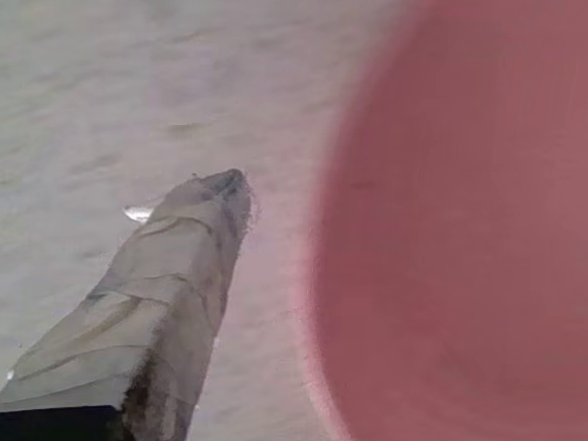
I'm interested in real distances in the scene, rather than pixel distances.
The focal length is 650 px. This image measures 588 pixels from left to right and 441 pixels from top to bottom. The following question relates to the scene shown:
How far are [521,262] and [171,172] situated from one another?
0.102 m

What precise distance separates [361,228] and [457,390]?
0.213 ft

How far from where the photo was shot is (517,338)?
19.4cm

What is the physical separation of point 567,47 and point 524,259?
0.203 ft

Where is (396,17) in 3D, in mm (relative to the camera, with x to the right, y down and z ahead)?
(24, -46, 146)

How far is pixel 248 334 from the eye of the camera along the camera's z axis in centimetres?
16.8

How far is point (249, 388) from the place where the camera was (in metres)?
0.173

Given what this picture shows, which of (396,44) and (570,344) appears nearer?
(396,44)

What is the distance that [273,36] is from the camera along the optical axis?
0.143 meters

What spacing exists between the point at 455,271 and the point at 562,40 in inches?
2.68

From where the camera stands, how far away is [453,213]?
17.0cm

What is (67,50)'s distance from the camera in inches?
5.37

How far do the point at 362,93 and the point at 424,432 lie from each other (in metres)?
0.099

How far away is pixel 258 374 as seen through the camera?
173 millimetres

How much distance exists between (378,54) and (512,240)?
2.71 inches

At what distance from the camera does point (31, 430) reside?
0.258 feet

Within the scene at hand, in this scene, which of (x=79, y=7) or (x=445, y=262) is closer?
(x=79, y=7)

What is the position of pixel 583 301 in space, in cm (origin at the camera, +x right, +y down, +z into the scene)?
(9.3, 2.6, 19.6)

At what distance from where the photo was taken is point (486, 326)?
188 millimetres

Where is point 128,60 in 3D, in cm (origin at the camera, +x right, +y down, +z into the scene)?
(-3.3, -3.3, 13.9)

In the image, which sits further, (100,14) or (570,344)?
(570,344)
